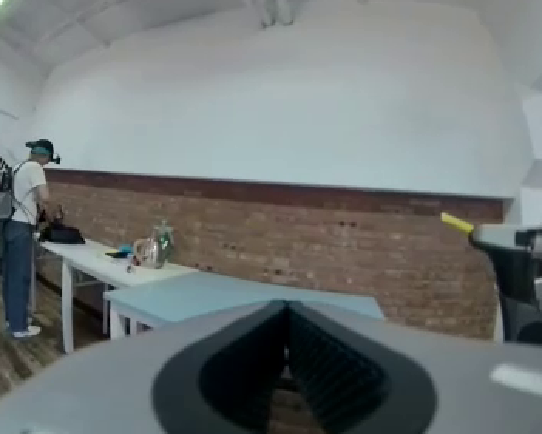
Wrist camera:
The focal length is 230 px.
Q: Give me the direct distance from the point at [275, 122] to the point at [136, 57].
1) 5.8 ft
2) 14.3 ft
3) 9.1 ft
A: 1)
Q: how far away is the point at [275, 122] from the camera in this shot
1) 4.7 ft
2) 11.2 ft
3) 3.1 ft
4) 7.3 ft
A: 1)
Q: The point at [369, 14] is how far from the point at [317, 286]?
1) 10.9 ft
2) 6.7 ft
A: 2)
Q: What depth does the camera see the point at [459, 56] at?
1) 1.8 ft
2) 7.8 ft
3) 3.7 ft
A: 3)
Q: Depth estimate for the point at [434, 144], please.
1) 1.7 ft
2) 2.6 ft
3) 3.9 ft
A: 3)
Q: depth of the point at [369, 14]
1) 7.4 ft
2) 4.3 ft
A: 2)
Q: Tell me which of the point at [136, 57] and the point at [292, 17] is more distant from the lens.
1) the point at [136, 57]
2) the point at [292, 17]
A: 1)
